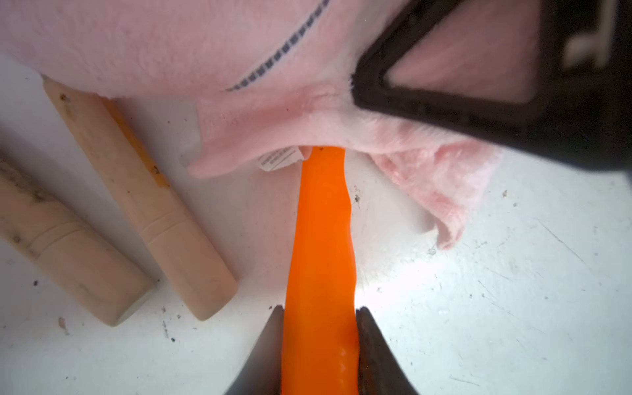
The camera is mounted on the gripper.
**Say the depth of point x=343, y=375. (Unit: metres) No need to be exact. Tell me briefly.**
Maybe 0.07 m.

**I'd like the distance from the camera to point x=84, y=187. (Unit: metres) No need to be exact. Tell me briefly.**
It's about 0.12 m away.

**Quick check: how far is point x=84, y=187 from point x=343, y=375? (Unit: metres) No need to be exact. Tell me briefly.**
About 0.16 m.

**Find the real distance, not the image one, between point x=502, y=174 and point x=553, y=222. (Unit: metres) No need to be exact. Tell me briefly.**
~0.04 m

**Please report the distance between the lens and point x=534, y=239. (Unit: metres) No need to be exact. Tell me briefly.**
I'd estimate 0.13 m.

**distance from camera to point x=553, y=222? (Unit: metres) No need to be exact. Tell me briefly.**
Depth: 0.13 m.

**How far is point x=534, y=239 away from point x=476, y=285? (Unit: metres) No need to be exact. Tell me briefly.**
Best guess: 0.04 m.

